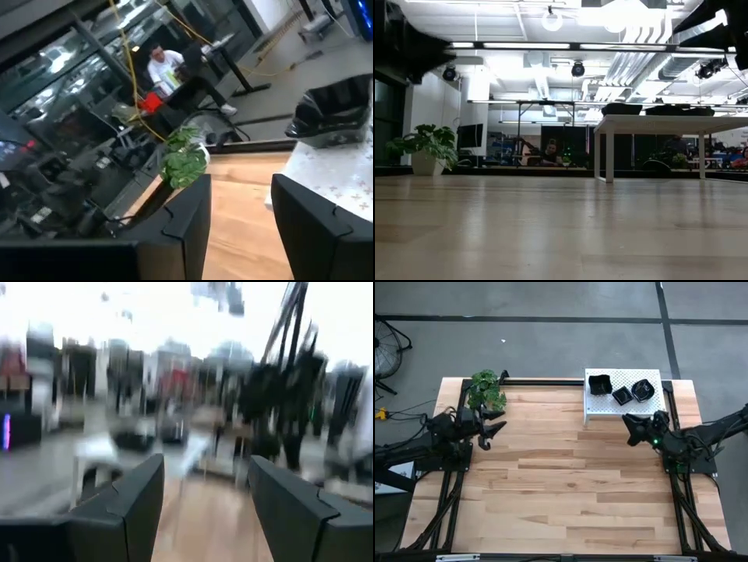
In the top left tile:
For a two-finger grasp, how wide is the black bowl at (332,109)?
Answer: 8.8 cm.
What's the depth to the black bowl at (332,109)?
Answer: 31.1 cm.
